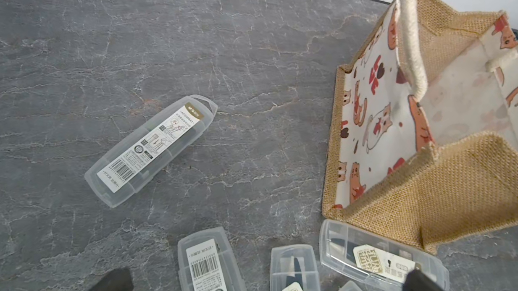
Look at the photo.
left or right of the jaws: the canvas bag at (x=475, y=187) right
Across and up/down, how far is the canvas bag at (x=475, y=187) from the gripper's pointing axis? right: 17.7 centimetres and down: 6.9 centimetres
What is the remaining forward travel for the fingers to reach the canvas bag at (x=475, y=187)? about 12.7 centimetres
